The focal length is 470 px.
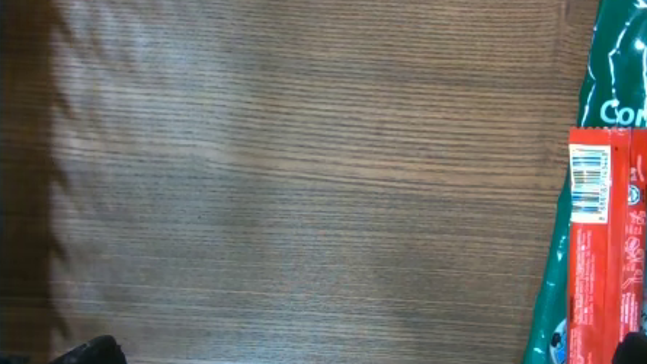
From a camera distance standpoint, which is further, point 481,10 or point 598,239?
point 481,10

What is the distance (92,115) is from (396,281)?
170mm

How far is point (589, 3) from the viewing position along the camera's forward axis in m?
0.20

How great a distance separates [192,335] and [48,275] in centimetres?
8.1

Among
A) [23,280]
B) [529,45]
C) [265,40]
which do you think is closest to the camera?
[529,45]

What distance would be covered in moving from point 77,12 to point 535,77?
222 mm

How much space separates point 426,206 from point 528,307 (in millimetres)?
66

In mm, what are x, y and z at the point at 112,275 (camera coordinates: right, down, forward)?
(-105, 47, 246)

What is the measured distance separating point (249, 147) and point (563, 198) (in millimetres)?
145

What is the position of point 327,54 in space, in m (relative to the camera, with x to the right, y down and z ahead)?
(0.003, -0.059, 0.222)

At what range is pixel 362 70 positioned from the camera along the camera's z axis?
0.22m

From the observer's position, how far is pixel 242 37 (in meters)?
0.23

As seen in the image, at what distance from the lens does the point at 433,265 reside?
21.5cm

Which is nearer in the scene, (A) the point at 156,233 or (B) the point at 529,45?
(B) the point at 529,45

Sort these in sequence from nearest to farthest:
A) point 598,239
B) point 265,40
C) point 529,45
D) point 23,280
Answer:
1. point 598,239
2. point 529,45
3. point 265,40
4. point 23,280

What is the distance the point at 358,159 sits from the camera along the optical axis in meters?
0.22

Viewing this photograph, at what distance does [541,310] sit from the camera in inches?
7.85

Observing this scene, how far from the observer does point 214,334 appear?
0.777 ft

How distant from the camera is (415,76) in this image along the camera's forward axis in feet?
0.70

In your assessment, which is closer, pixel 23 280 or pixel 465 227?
pixel 465 227

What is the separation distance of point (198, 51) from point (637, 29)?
19.4 centimetres

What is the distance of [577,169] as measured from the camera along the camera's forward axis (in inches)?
7.29

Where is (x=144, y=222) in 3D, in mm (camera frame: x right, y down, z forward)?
(-87, 20, 242)
